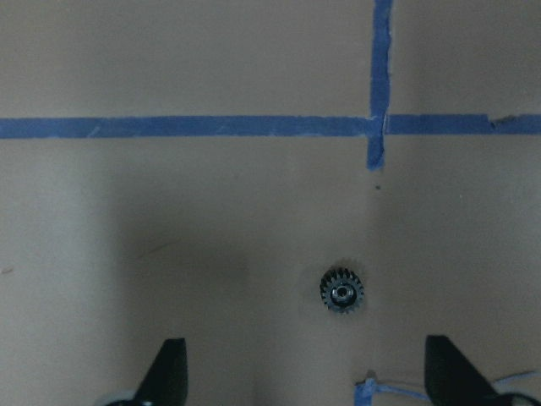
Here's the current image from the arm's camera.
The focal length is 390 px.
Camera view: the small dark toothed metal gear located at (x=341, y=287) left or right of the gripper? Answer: From what I can see, right.
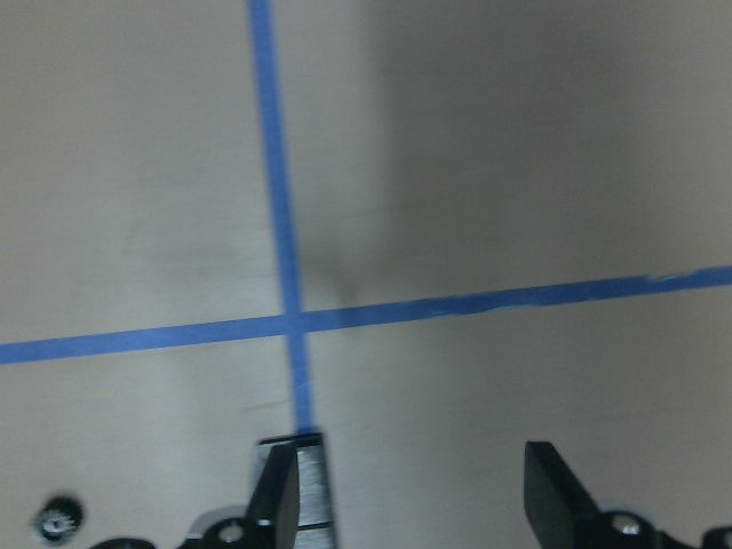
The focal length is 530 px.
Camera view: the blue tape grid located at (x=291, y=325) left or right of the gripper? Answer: From what I can see, left.
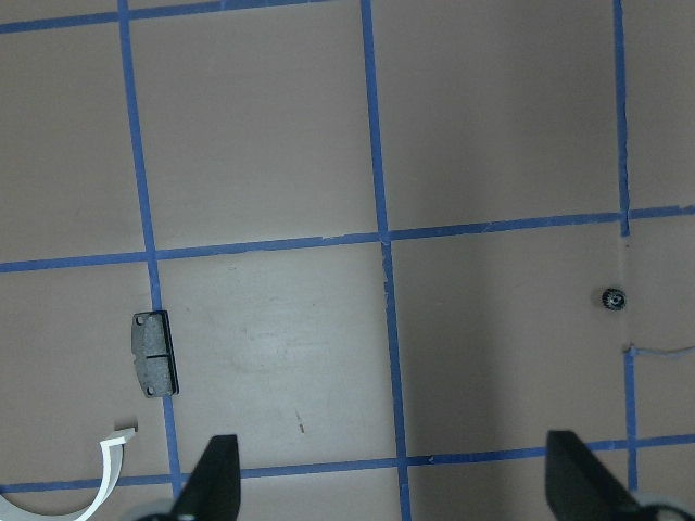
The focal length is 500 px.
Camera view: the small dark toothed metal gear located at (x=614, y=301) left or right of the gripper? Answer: From what I can see, right.
